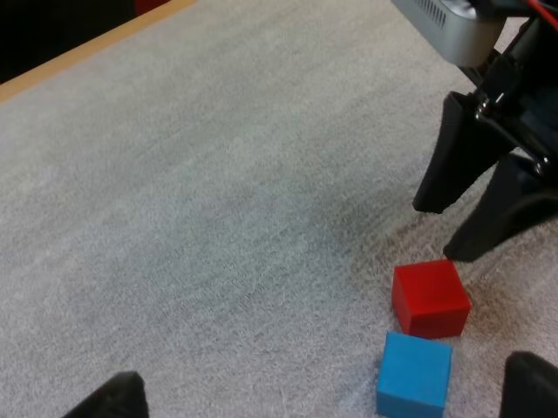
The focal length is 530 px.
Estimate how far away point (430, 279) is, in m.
0.337
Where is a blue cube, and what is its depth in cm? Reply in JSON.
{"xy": [411, 391], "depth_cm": 28.7}
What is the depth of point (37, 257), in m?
0.419
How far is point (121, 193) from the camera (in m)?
0.466
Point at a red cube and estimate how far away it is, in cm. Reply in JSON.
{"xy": [429, 296], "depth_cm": 32.9}
